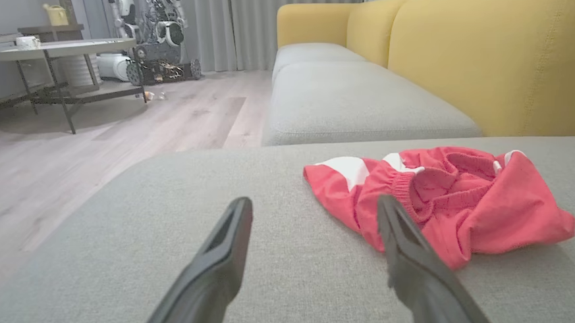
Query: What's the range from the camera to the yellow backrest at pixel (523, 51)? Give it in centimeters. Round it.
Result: 70cm
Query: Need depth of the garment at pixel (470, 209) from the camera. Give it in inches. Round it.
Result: 12in
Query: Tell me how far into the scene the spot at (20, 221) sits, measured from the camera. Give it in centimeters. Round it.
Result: 110cm
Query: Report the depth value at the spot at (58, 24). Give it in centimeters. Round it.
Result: 268cm
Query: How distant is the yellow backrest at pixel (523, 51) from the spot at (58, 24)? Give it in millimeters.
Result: 3187mm
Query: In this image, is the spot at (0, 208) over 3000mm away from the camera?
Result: no
